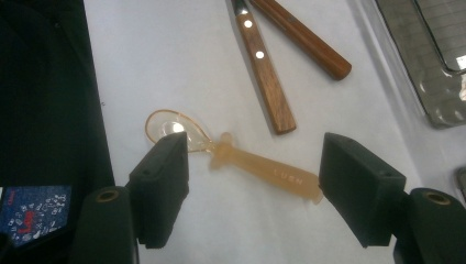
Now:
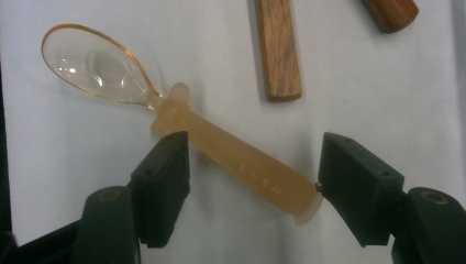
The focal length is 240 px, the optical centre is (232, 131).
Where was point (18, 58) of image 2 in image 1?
[119, 138]
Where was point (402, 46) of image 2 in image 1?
[349, 86]
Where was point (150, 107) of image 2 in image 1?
[207, 151]
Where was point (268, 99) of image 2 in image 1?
[276, 133]
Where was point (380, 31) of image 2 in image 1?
[333, 79]
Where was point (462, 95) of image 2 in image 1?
[393, 107]
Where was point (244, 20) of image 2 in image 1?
[251, 89]
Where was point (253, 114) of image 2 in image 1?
[269, 144]
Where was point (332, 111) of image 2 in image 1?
[317, 133]
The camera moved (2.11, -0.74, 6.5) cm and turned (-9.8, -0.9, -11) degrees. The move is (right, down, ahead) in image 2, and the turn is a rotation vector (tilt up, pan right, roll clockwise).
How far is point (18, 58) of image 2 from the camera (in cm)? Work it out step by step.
In image 1: (119, 138)
Lens distortion: small
Corrected for the turn = (119, 138) rotated by (9.8, 0.9, 11) degrees = (126, 75)
Disparity in x = 126 - 18 = 108 px
Pixels from centre = 126 - 232 = -106 px
Depth = (focal length × move right - pixels from centre × move ahead) / disparity = (240 × 2.11 - (-106) × 6.5) / 108 = (506.4 - (-689)) / 108 = 1195.4 / 108 = 11.1 cm
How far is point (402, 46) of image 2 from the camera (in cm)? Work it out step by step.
In image 1: (349, 86)
Lens distortion: small
Corrected for the turn = (349, 86) rotated by (9.8, 0.9, 11) degrees = (369, 67)
Disparity in x = 369 - 402 = -33 px
Pixels from centre = 369 - 232 = 137 px
Depth = (focal length × move right - pixels from centre × move ahead) / disparity = (240 × 2.11 - 137 × 6.5) / (-33) = (506.4 - 890.5) / (-33) = -384.1 / (-33) = 11.6 cm
